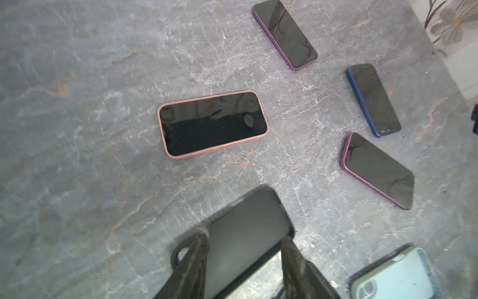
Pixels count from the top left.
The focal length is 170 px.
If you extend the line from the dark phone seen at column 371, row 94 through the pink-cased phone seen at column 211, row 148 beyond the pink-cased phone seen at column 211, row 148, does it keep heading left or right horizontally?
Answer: left
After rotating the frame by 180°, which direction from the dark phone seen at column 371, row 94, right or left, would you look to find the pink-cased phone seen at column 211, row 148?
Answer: right
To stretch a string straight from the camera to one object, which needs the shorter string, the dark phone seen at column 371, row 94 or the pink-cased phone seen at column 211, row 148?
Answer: the pink-cased phone
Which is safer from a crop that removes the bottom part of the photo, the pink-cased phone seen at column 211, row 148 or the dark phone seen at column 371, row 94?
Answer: the dark phone
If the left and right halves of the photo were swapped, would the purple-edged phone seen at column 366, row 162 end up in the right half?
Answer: no
